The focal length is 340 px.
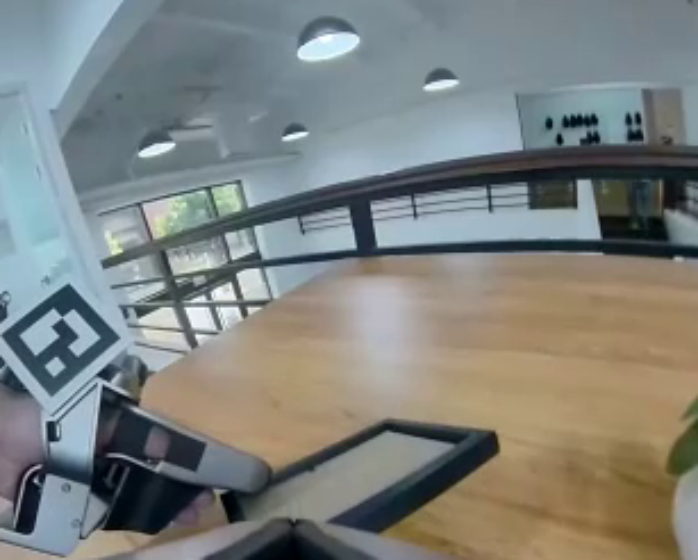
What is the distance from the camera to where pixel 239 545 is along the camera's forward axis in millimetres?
71

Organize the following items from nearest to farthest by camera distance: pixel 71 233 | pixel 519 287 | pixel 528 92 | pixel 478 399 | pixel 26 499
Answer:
pixel 26 499
pixel 478 399
pixel 519 287
pixel 71 233
pixel 528 92

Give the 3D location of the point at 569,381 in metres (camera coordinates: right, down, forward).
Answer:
(0.236, 0.096, 0.329)

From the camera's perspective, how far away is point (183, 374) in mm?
494

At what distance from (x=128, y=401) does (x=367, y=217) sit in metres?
1.020

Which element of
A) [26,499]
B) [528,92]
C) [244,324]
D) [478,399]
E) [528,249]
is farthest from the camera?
[528,92]

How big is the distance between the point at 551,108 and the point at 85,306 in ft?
23.082

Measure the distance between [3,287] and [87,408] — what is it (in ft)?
10.658

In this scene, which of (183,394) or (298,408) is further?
(183,394)

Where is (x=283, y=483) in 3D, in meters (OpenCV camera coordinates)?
(-0.043, 0.139, 0.205)

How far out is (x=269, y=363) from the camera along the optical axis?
480mm

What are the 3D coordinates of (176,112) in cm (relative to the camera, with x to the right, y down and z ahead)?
(-235.5, -250.0, 445.5)

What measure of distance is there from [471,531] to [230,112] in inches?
230.78

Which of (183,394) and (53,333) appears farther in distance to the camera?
(183,394)

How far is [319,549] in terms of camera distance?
76 mm

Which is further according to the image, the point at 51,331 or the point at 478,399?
the point at 478,399

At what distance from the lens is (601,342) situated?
386mm

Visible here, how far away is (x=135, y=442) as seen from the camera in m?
0.156

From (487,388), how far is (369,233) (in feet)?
2.759

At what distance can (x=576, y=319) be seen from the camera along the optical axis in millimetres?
451

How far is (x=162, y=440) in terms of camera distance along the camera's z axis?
0.541ft

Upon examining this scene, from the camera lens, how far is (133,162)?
14.170 feet

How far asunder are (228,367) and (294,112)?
6136 millimetres
